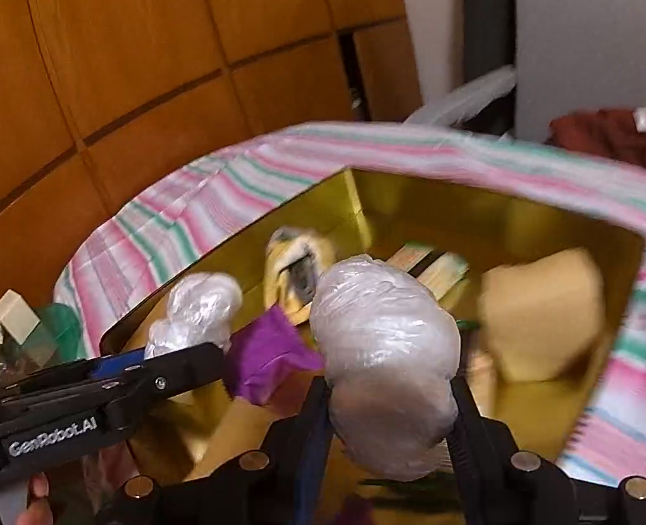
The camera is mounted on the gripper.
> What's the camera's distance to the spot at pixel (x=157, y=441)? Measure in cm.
20.6 centimetres
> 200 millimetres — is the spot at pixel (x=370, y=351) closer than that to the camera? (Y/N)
Y
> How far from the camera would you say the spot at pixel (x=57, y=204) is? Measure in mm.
651 millimetres
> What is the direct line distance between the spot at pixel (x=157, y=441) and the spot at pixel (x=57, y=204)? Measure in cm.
66.6 centimetres
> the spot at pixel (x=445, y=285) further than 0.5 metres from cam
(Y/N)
N
